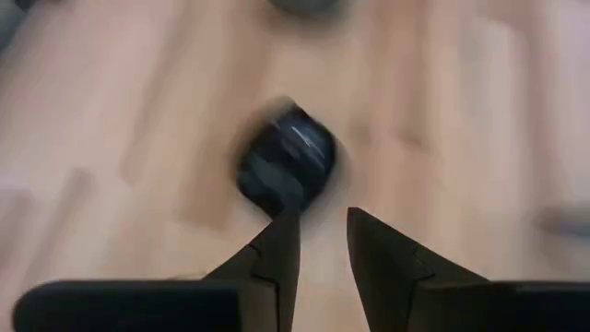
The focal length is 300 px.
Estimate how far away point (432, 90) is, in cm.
30.8
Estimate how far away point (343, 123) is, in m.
0.285
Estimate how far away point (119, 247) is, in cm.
23.0
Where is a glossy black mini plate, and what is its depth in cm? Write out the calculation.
Position in the image: (287, 171)
Endpoints: (255, 203), (318, 123)
Span in pixels = √((318 - 255)² + (203 - 123)²) = 102 px
Physical span ≈ 8.3 cm
Depth = focal length × physical span / span in pixels = 300 × 8.3 / 102 = 24.4 cm
